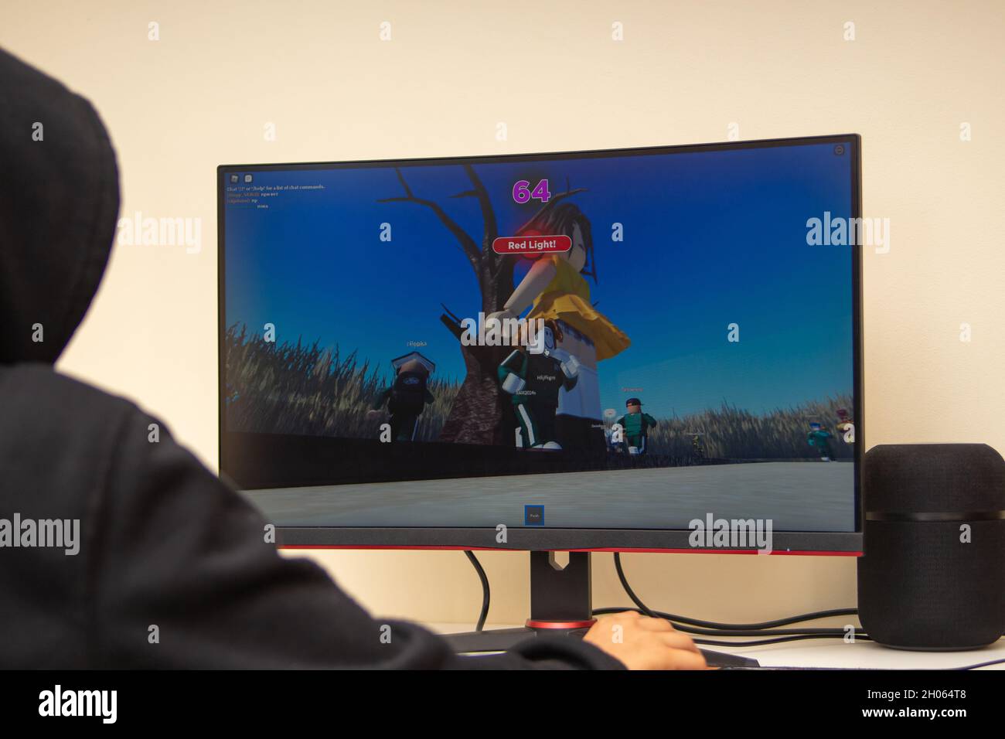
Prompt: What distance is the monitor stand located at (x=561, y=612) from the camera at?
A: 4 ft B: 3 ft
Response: A

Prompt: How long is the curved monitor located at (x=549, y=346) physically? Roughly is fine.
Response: 2 ft.

